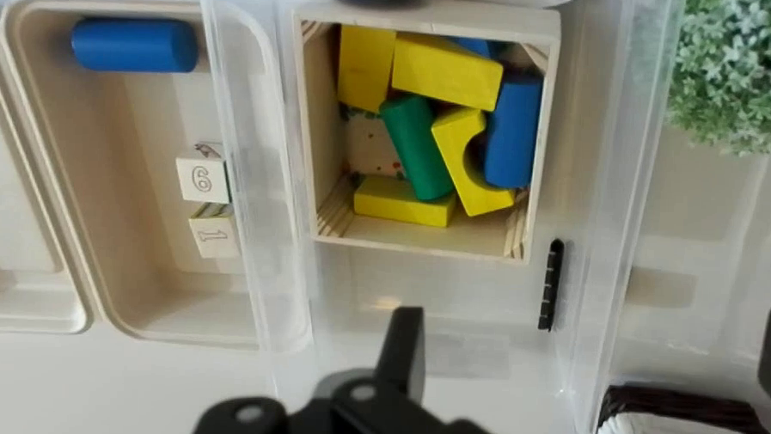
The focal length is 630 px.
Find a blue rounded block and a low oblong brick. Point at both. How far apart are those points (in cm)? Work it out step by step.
Blue rounded block: at (512, 130), depth ≈ 35.7 cm
Low oblong brick: at (401, 201), depth ≈ 39.0 cm
Gap in the image plane ≈ 7.6 cm
Depth gap = 39.0 - 35.7 = 3.3 cm
Total distance = sqrt(gap in the image plane^2 + depth gap^2) = sqrt(7.6^2 + 3.3^2) = 8.3 cm
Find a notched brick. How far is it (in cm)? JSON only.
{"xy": [456, 164], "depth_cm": 36.9}
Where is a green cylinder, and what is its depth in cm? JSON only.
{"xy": [418, 147], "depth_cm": 36.8}
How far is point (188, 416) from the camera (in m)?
0.56
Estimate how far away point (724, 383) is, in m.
0.49
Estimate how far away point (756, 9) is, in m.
0.25
